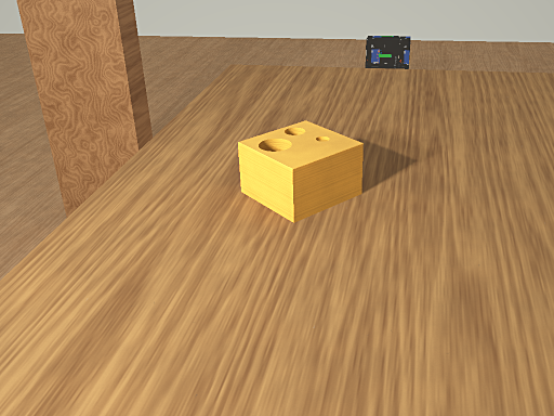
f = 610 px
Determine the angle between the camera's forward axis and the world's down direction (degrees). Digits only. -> 62
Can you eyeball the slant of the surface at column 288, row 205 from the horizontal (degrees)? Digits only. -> 90
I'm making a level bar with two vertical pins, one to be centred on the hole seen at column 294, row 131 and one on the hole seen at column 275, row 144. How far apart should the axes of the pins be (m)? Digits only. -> 0.042
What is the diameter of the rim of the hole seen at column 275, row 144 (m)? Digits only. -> 0.035
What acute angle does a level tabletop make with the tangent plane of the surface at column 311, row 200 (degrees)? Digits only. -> 90
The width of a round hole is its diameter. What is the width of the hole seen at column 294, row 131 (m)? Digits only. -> 0.023
